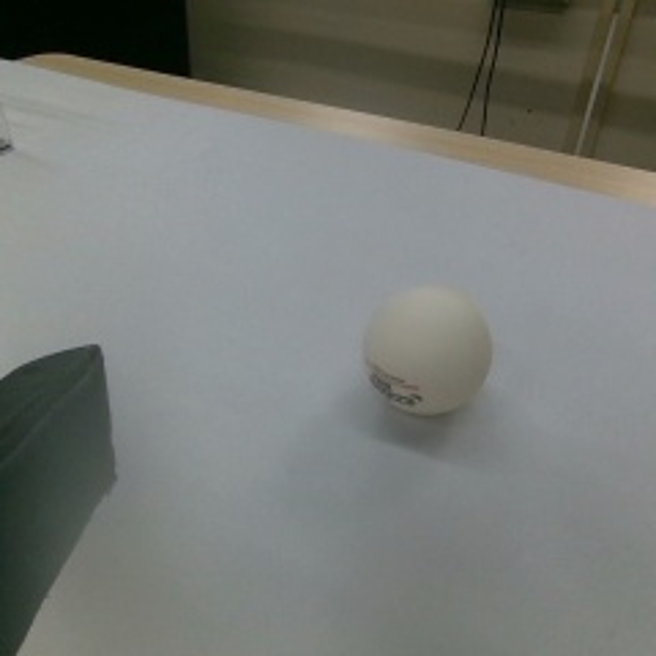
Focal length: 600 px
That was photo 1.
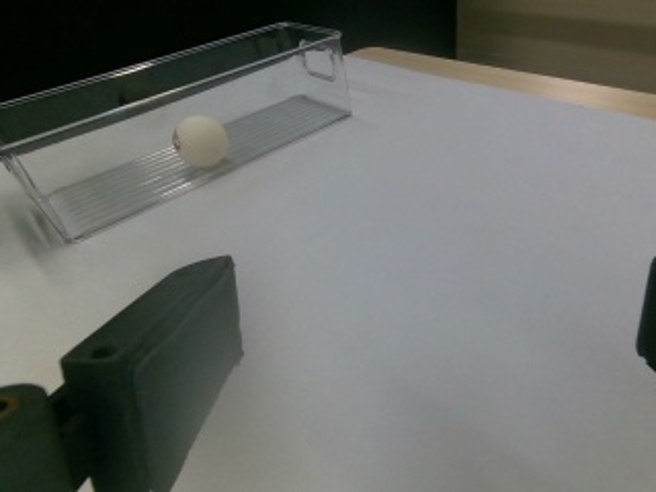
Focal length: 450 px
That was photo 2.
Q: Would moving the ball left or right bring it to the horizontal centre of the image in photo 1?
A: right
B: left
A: B
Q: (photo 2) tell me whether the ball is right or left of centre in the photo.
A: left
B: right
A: A
